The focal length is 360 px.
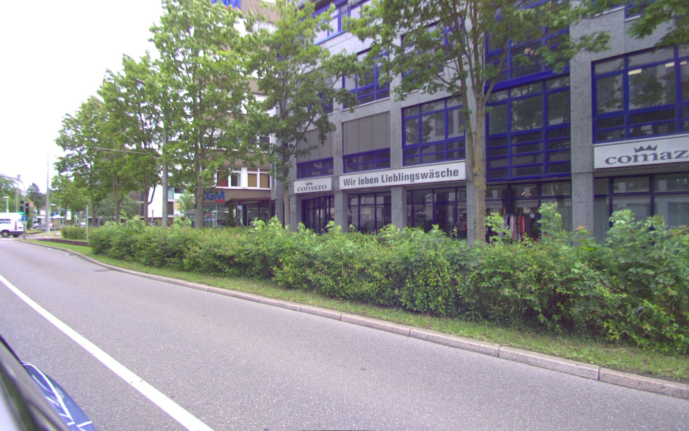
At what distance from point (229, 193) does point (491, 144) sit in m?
23.1

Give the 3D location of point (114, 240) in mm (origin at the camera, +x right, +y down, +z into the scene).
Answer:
(-8930, 1002, 14238)

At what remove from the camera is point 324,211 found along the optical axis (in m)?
23.9

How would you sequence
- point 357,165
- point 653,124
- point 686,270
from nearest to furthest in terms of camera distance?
point 686,270
point 653,124
point 357,165

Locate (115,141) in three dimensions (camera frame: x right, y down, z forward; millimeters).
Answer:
(-19190, -6070, 30652)

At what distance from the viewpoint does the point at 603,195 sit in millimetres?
14120

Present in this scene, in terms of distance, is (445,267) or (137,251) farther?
(137,251)

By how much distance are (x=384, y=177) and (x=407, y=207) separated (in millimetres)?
1784

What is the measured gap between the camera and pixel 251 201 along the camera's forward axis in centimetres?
2706

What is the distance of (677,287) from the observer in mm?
3645

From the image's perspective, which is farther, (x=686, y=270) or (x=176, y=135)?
(x=176, y=135)

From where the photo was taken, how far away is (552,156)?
531 inches

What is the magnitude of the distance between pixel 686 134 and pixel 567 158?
321 centimetres

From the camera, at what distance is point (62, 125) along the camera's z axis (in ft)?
114

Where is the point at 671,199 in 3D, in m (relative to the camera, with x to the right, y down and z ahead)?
(12.08, -0.51, 13.03)

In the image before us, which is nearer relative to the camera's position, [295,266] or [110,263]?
[295,266]

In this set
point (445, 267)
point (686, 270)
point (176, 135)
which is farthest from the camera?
point (176, 135)

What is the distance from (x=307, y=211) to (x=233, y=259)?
1917 cm

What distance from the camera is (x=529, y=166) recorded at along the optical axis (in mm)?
13993

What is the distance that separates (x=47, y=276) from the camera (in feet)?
35.7

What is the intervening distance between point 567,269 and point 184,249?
30.7 ft

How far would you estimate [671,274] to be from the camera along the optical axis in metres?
3.77

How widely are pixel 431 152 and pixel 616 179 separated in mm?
7224
